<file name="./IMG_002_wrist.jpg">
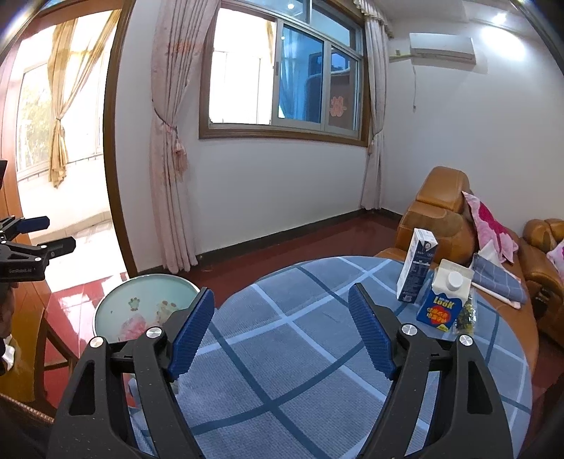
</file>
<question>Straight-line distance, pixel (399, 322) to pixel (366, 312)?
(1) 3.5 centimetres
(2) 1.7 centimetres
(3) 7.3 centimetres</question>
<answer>(2)</answer>
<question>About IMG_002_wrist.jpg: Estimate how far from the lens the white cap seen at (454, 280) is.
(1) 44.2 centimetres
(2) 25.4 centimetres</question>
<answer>(2)</answer>
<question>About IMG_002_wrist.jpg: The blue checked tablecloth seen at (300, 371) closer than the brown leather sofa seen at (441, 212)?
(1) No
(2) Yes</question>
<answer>(2)</answer>
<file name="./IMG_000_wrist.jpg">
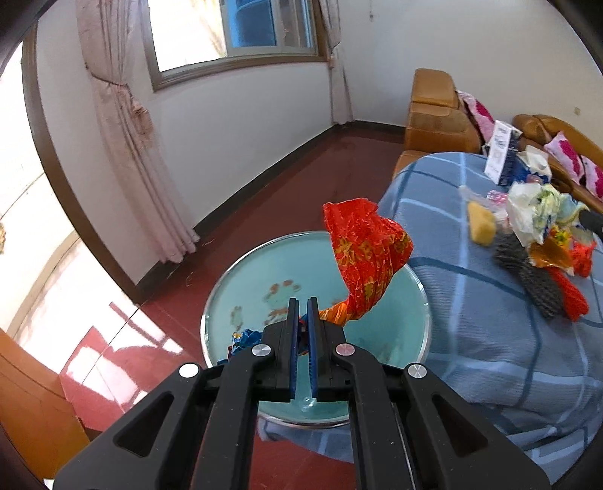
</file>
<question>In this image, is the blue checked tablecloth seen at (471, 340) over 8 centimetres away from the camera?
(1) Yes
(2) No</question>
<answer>(1)</answer>
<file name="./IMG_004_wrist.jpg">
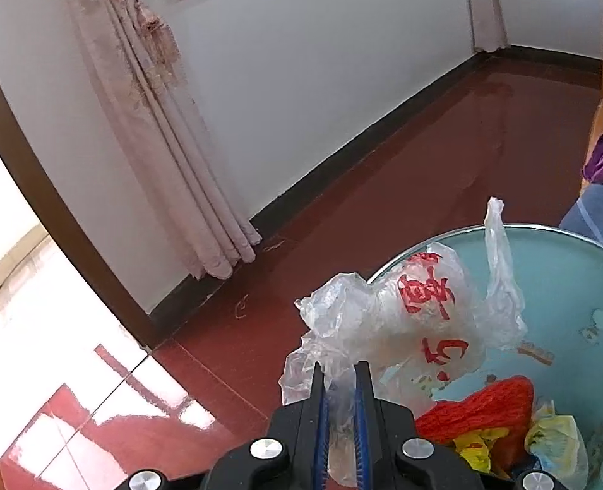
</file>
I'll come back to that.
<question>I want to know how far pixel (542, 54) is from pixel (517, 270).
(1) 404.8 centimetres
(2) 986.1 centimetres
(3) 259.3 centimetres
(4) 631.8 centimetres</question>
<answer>(3)</answer>
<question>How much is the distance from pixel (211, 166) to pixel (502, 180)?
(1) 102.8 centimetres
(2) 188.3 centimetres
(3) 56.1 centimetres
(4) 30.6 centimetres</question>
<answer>(1)</answer>
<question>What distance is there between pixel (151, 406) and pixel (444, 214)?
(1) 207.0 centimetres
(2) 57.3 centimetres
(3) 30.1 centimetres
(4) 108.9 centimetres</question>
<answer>(4)</answer>
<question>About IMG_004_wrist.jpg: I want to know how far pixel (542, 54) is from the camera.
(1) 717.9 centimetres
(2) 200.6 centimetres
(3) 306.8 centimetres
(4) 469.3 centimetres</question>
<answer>(2)</answer>
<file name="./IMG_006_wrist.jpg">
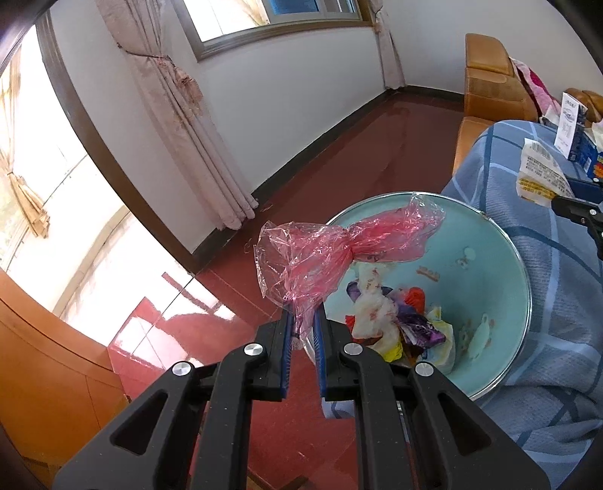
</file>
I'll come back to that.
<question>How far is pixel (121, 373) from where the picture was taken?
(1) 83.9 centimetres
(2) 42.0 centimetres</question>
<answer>(1)</answer>
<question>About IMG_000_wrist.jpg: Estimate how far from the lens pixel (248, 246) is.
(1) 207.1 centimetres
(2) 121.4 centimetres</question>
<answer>(2)</answer>
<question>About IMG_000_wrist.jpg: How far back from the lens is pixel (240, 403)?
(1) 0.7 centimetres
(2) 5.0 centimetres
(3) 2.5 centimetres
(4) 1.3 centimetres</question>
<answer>(2)</answer>
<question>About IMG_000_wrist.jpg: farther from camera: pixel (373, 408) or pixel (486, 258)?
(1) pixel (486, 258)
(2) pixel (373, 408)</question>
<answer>(1)</answer>
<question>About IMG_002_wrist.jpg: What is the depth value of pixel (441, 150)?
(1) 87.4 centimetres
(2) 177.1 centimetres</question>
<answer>(2)</answer>
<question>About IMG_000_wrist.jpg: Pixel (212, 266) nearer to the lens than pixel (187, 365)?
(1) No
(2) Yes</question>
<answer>(1)</answer>
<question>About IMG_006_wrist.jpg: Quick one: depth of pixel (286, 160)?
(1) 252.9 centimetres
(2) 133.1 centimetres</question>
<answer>(2)</answer>
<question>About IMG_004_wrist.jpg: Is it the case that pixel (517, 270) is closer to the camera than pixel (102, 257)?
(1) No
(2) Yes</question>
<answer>(2)</answer>
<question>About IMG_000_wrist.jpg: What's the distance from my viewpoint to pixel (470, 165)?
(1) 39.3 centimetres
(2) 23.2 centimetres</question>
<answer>(1)</answer>
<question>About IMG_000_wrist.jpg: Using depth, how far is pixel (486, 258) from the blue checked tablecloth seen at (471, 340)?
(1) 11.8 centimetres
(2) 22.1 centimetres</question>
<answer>(1)</answer>
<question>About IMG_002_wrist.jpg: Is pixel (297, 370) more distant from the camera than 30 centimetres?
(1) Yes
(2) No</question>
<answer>(2)</answer>
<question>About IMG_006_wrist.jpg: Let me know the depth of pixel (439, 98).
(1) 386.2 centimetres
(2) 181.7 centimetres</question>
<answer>(2)</answer>
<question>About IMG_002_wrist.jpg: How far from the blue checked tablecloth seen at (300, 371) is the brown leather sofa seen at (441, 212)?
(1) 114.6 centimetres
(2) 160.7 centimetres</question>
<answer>(1)</answer>
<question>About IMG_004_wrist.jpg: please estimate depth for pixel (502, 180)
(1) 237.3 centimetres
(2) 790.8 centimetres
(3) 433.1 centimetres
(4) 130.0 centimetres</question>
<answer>(4)</answer>
